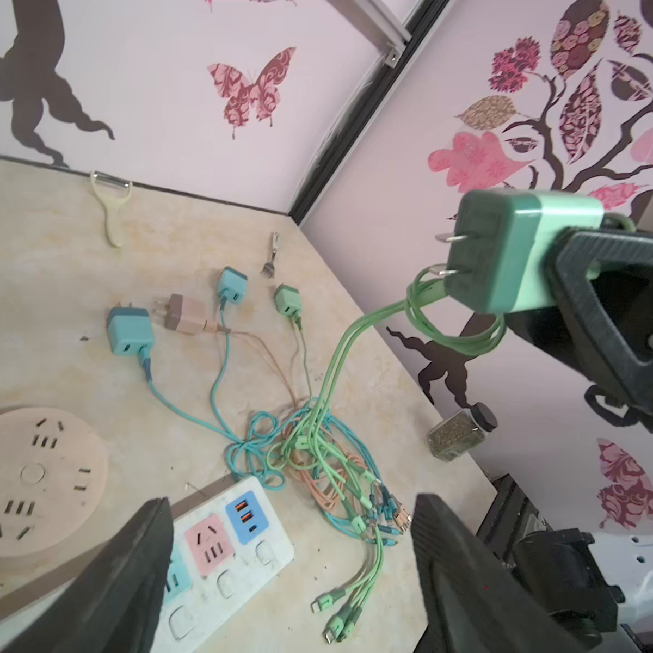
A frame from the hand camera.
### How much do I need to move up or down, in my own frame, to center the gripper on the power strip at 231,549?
217 millimeters down in the tool frame.

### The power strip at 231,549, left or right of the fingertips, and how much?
Approximately 47 millimeters to the left.

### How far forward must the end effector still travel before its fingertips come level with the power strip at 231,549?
128 millimeters in the pointing direction.

